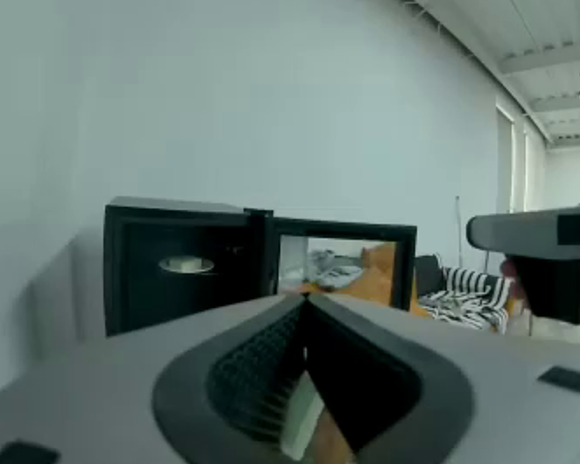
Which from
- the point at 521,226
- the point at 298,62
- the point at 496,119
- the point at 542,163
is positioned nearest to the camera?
the point at 521,226

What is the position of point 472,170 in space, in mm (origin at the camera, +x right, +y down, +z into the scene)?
(1937, -573, 2391)

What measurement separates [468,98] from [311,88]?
2166mm

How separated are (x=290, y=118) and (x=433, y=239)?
162.7cm

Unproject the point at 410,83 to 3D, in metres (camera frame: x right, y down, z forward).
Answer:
(0.936, -1.113, 1.680)

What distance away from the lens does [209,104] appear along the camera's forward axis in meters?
1.02

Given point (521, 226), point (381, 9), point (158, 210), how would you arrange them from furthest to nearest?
1. point (381, 9)
2. point (158, 210)
3. point (521, 226)

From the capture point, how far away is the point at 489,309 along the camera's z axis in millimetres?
1554

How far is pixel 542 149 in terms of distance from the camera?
4452 millimetres

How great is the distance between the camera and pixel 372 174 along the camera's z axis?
62.27 inches

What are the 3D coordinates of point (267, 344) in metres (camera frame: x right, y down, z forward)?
(-0.008, 0.037, 0.088)

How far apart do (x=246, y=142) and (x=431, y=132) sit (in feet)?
5.35

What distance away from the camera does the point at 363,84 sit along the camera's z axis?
1.44 metres

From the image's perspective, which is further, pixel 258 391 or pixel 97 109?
pixel 97 109

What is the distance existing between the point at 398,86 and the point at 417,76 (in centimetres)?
32.5

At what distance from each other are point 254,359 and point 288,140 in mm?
1257

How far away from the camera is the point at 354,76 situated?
4.563ft

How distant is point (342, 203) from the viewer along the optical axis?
1.49m

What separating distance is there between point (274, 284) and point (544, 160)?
742.5 cm

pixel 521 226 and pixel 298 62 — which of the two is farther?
pixel 298 62

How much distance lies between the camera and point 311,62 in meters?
1.22

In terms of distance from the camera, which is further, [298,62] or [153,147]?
[298,62]

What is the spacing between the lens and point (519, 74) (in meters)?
2.48
